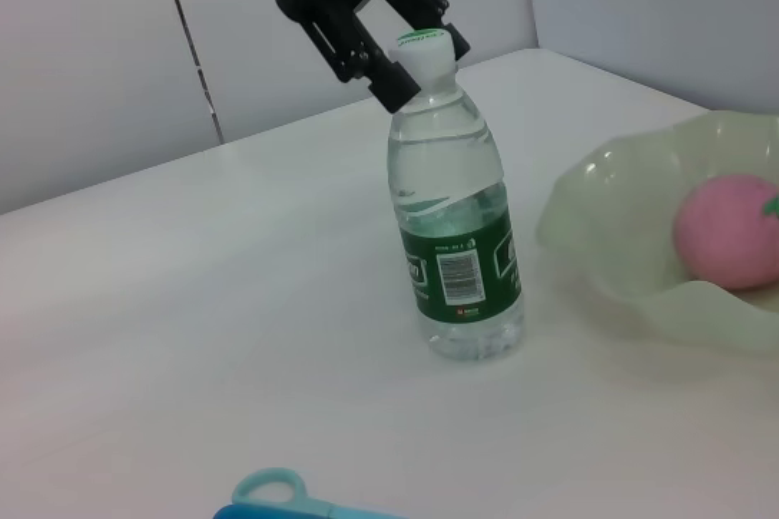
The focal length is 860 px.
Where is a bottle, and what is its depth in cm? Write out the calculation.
Pixel: (457, 240)
Edges: (414, 32), (484, 357)
Apparent size = sqrt((484 - 414)**2 + (357 - 32)**2) = 332 px
Real size ~ 17.9 cm
Depth = focal length * real size / apparent size = 860 * 17.9 / 332 = 46.4 cm
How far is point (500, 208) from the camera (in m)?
0.447
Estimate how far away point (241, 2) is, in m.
0.862
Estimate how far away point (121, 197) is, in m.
0.796
